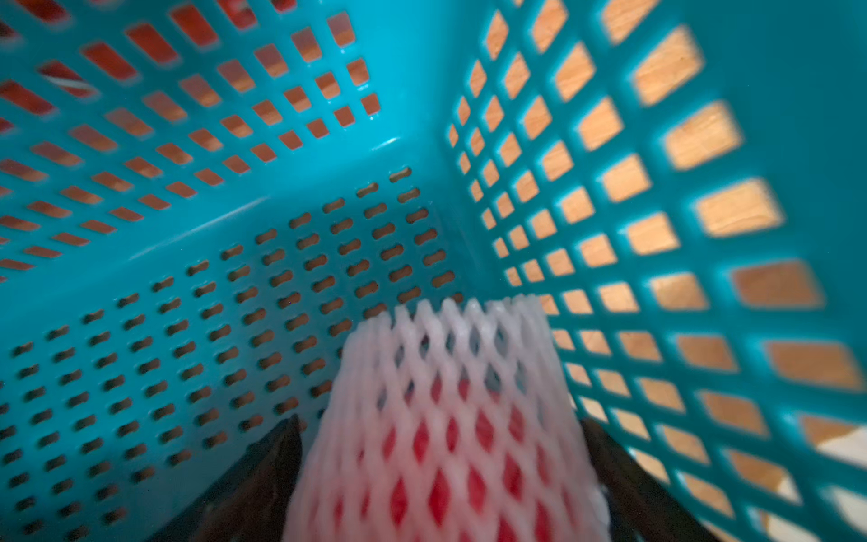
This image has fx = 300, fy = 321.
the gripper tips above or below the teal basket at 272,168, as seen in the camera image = below
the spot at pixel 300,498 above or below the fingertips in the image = below
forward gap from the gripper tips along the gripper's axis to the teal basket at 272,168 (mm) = 56
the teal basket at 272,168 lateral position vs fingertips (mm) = left: 64
